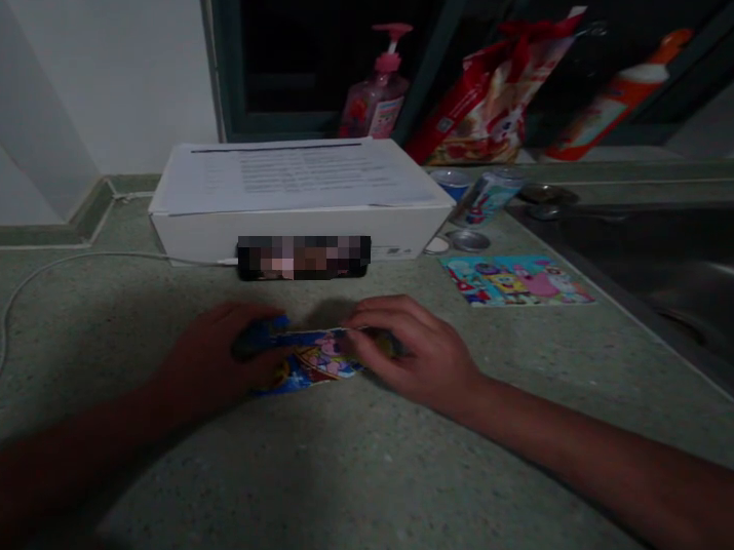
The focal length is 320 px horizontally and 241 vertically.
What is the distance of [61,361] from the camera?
264 millimetres

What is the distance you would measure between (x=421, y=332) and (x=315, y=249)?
18.7 centimetres

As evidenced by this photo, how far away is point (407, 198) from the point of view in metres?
0.394

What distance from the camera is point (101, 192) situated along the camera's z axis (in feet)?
1.316

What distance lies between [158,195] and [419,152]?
49.6 centimetres

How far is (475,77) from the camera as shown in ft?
1.730

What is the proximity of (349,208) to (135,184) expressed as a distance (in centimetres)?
42.2

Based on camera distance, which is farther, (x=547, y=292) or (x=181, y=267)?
(x=547, y=292)

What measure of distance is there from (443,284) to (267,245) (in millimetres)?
237

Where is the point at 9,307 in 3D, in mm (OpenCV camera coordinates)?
(-423, 61, 279)

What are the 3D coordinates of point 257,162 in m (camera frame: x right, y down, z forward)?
(-0.143, -0.203, 0.398)

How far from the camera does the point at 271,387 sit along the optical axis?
308mm

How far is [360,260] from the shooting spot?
1.412 feet

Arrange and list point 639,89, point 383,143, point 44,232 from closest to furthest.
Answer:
point 44,232 < point 383,143 < point 639,89

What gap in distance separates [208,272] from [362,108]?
407 millimetres

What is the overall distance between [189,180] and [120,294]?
0.211 metres

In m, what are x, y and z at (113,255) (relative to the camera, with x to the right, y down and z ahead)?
(-0.351, -0.030, 0.367)

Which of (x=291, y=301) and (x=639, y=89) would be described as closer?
(x=291, y=301)

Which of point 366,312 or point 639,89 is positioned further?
point 639,89

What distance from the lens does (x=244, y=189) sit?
0.348 m

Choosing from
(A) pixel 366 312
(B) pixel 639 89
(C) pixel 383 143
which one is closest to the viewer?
(A) pixel 366 312

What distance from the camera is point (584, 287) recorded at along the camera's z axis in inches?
20.53

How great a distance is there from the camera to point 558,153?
71.5 centimetres
